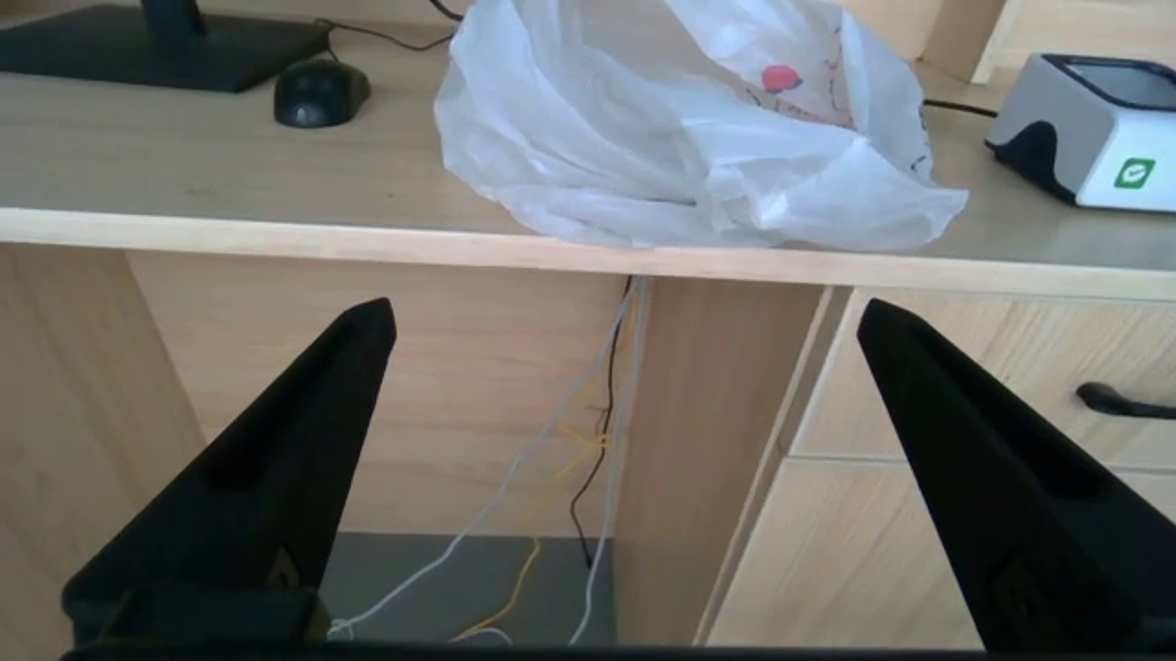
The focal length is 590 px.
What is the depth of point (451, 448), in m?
1.04
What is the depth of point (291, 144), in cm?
37.0
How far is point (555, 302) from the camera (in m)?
0.87
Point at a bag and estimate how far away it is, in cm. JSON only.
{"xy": [680, 120], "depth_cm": 20.9}
